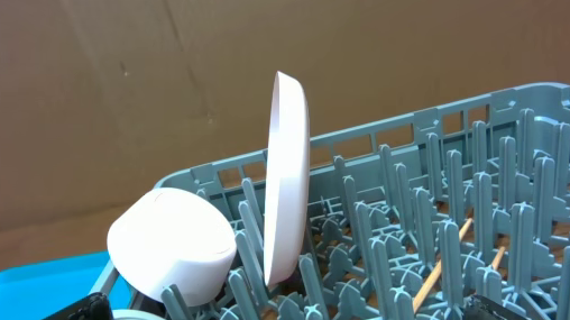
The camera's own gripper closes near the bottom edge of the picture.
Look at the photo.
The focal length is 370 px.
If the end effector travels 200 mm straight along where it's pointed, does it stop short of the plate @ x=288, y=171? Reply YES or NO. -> NO.
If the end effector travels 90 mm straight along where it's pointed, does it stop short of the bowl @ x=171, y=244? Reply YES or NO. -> YES.
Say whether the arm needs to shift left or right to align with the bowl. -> It's left for the bowl.
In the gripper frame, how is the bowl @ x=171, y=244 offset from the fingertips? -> In the end effector's own frame, reaching the bowl @ x=171, y=244 takes a move of 98 mm left, 107 mm down and 187 mm forward.
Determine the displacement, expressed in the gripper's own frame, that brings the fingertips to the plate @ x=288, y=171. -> Move 2 mm right, 23 mm down and 150 mm forward.
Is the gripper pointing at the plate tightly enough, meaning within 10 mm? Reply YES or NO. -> NO.
